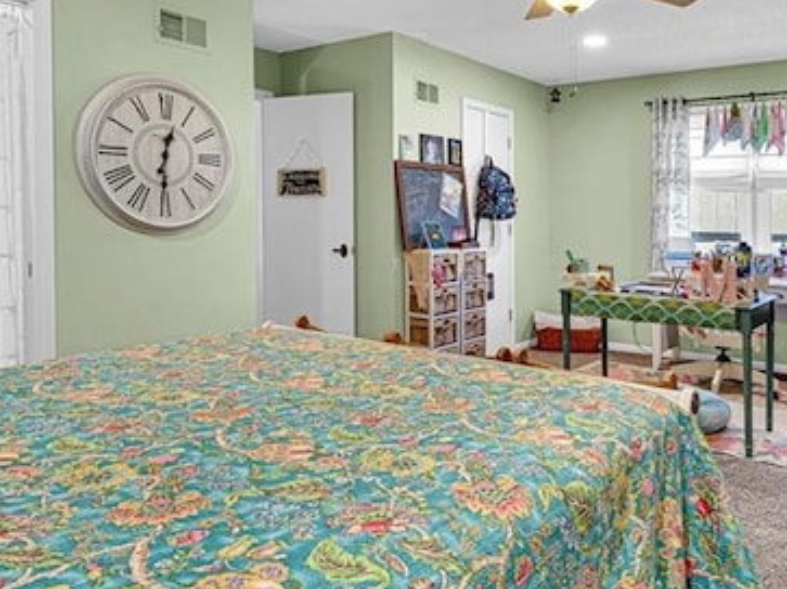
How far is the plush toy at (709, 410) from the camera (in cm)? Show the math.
Edge pixels: (689, 386), (714, 434)
Real span ≈ 30.4 cm
Apparent span = √((714 - 689)² + (434 - 386)²) = 54 px
Focal length ≈ 680 px
Depth = focal length · real span / apparent span = 680 · 30.4 / 54 = 382.8 cm
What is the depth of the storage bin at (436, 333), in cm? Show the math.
Edge pixels: (408, 331), (458, 331)
Real span ≈ 34.5 cm
Apparent span = 458 - 408 = 50 px
Depth = focal length · real span / apparent span = 680 · 34.5 / 50 = 469.2 cm
